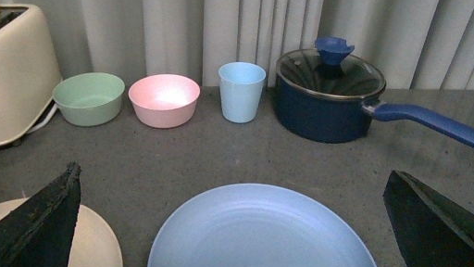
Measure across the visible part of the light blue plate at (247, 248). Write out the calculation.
Physical span ~ 22.1 cm
Edge pixels: (151, 249), (367, 249)
Apparent span = 367 - 151 = 216 px
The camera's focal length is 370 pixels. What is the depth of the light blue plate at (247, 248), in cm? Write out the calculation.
Depth = focal length * physical span / apparent span = 370 * 22.1 / 216 = 37.9 cm
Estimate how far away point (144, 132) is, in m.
0.59
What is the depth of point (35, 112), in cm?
58.3
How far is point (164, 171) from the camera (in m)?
0.51
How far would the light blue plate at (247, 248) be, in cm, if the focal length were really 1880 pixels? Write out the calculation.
Depth = focal length * physical span / apparent span = 1880 * 22.1 / 216 = 192.4 cm
